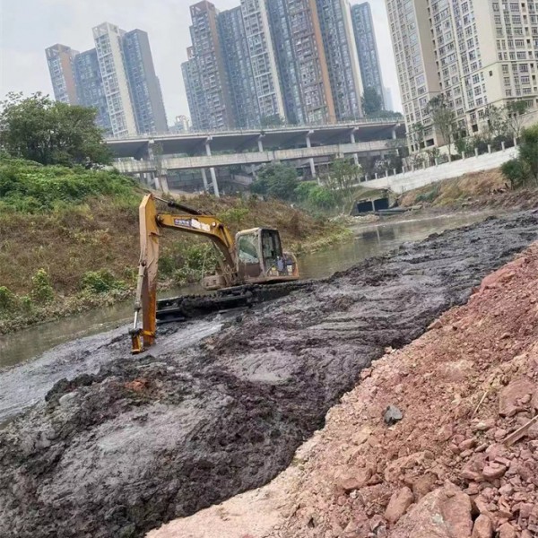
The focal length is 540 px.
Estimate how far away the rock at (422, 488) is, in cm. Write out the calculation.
Endpoints: (412, 492), (436, 476)
Real size ≈ 21.0 cm
Size in the image = √((436 - 412)² + (492 - 476)²) = 29 px
Depth = focal length × real size / size in the image = 540 × 21.0 / 29 = 391.0 cm
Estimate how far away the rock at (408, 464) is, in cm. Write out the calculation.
Endpoints: (384, 478), (432, 453)
Real size ≈ 42.8 cm
Size in the image = √((432 - 384)² + (478 - 453)²) = 54 px
Depth = focal length × real size / size in the image = 540 × 42.8 / 54 = 428.0 cm
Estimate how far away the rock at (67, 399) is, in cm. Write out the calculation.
Endpoints: (75, 391), (61, 406)
Real size ≈ 30.5 cm
Size in the image = √((75 - 61)² + (406 - 391)²) = 21 px
Depth = focal length × real size / size in the image = 540 × 30.5 / 21 = 784.3 cm
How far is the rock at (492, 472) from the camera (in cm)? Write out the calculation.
Endpoints: (482, 470), (506, 470)
Real size ≈ 16.3 cm
Size in the image = 506 - 482 = 24 px
Depth = focal length × real size / size in the image = 540 × 16.3 / 24 = 366.8 cm
